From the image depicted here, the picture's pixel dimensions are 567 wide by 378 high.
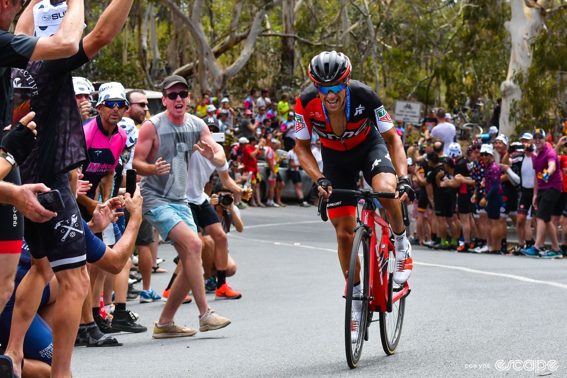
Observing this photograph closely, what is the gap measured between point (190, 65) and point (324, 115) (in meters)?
30.5

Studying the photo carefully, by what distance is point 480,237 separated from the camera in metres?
17.2

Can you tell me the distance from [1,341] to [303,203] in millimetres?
20917

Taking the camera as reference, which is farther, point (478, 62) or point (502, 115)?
point (478, 62)

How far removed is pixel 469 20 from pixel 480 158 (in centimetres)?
2351

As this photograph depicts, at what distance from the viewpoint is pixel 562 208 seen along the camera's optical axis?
15.6m

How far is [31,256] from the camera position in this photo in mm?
4914

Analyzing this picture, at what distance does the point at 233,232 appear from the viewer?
63.4 feet

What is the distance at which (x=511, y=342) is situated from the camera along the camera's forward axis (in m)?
6.41

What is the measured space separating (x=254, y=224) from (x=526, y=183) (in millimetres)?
7542

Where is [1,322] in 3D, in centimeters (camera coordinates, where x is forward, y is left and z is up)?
(476, 179, -85)

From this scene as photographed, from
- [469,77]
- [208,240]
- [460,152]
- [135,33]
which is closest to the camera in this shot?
[208,240]

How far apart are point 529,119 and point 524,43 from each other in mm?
3276

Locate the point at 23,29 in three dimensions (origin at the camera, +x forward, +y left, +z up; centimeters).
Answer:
(495, 171, 105)

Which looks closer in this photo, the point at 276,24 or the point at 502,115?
the point at 502,115

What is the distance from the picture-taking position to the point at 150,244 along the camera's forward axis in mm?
10242

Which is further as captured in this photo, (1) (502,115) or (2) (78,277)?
(1) (502,115)

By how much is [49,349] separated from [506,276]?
26.3 feet

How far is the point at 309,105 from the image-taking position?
638 cm

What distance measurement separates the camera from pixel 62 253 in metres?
4.65

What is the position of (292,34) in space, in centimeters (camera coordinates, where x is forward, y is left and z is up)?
(3706, -43, 764)

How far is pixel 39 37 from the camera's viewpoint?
13.8ft

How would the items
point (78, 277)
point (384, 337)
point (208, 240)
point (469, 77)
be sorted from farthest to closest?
point (469, 77) > point (208, 240) > point (384, 337) > point (78, 277)
